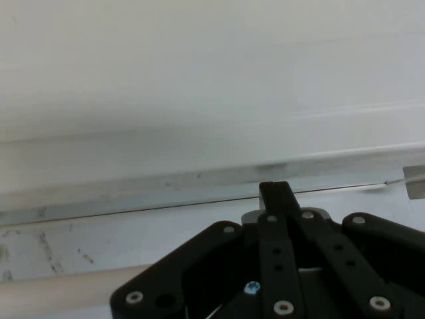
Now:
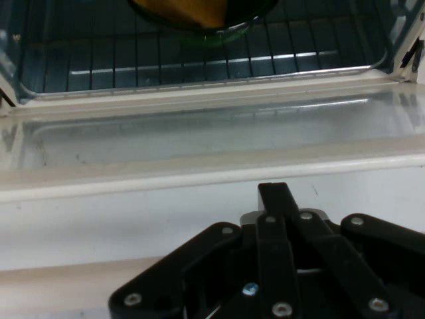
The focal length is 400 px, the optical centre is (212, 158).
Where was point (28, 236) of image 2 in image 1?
out of view
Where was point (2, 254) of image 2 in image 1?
out of view
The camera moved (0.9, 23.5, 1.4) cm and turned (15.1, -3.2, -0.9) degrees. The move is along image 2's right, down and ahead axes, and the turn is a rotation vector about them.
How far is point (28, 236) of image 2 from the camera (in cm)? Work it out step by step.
Match in image 1: out of view, so can't triangulate
Depth ≈ 40.1 cm
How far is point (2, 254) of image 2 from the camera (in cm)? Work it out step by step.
Match in image 1: out of view, so can't triangulate
Depth ≈ 39.3 cm
